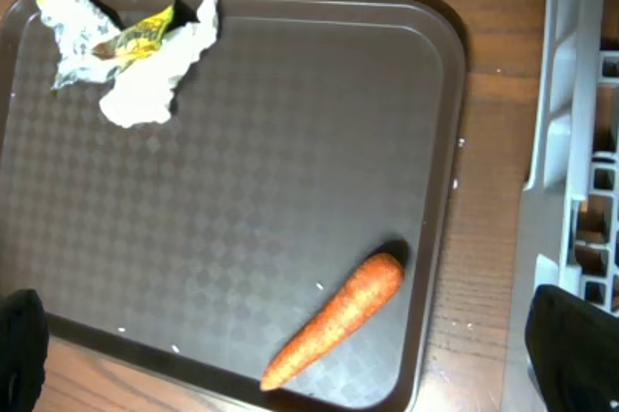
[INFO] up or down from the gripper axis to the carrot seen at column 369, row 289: down
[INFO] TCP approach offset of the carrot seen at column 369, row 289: 18 centimetres
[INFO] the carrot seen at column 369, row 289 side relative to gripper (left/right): right
